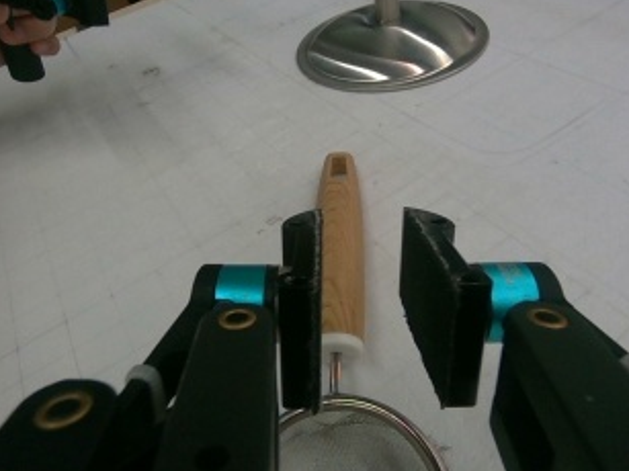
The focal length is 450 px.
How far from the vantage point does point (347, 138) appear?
27.6cm

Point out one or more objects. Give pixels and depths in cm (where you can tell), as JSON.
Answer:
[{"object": "handle", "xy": [341, 252], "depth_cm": 19.1}, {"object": "round mesh bowl", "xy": [359, 441]}]

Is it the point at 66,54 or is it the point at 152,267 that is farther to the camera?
the point at 66,54

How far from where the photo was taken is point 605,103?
255 millimetres

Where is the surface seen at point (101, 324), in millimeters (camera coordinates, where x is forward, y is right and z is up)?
(211, -101, -42)

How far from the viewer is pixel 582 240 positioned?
0.640ft

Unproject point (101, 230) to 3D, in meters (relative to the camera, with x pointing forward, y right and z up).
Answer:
(0.258, -0.123, 0.003)

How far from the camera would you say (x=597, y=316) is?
0.560ft

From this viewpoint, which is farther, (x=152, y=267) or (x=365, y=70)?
(x=365, y=70)

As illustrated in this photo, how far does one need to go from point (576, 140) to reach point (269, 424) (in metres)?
0.250

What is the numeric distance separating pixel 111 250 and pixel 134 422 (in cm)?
20.7

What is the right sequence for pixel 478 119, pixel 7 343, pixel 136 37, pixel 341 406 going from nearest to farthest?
pixel 341 406
pixel 7 343
pixel 478 119
pixel 136 37

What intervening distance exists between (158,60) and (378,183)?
0.274 m

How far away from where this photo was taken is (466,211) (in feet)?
0.717

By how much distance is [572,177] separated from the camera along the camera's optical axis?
0.221m

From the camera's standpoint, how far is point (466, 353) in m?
0.078

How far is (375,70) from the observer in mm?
311

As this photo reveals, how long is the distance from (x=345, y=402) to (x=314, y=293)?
89 mm
